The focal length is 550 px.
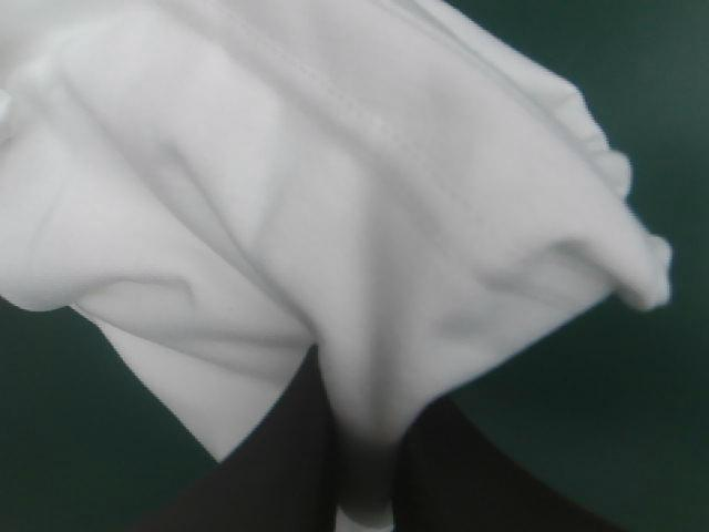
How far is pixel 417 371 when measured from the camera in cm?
10.2

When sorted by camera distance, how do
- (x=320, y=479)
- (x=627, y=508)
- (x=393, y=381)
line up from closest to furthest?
1. (x=320, y=479)
2. (x=393, y=381)
3. (x=627, y=508)

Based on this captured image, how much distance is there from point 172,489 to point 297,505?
0.434 ft

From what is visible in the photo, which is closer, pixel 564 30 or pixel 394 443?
pixel 394 443

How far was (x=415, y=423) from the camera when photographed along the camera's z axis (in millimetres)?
86

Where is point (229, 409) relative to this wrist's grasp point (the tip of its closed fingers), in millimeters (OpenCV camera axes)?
(-34, 13, 25)

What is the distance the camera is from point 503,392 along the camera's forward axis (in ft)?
0.456

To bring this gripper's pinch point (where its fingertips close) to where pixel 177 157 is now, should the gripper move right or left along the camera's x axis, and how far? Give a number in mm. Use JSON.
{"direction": "left", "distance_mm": 44}

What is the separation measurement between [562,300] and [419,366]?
0.131ft

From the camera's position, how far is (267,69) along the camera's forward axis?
129 millimetres

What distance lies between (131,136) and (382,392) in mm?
89

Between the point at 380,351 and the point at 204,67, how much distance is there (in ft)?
0.266

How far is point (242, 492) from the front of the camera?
0.221 ft

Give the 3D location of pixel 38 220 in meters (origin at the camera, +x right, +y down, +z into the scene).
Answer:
(-0.083, -0.005, 0.146)

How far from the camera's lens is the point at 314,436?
0.270 ft

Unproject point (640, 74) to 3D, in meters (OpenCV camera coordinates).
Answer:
(0.062, -0.035, 0.118)

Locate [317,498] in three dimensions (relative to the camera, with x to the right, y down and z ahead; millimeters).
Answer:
(-5, 33, 71)

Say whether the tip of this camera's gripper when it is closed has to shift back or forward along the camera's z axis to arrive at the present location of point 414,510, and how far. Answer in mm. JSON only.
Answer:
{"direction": "back", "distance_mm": 48}

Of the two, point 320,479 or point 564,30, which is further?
point 564,30

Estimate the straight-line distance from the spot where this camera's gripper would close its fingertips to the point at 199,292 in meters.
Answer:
0.046

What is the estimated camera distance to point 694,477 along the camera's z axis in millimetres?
121

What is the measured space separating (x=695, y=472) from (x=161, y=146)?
0.470 ft

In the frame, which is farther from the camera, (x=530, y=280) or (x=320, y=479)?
(x=530, y=280)

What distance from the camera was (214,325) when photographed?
5.34 inches

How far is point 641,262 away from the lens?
114mm

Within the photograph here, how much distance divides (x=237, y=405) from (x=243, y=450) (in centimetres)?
7.0

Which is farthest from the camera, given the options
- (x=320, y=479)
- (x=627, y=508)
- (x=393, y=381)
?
(x=627, y=508)
